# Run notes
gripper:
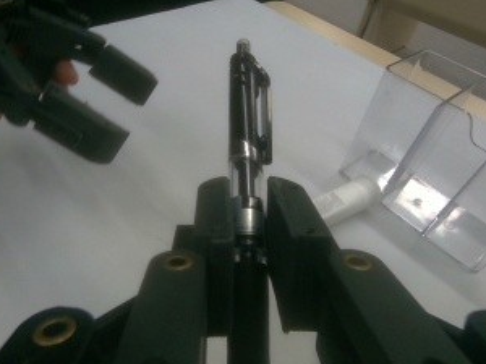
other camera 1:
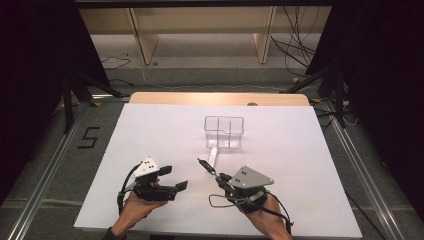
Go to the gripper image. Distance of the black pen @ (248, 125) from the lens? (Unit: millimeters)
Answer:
101
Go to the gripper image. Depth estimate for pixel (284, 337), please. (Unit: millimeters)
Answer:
212
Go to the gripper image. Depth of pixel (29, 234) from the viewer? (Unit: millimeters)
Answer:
232
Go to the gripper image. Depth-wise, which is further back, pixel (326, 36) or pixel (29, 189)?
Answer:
pixel (326, 36)
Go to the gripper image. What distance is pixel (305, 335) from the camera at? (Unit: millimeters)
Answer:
215
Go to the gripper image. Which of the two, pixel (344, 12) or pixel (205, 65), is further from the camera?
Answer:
pixel (344, 12)
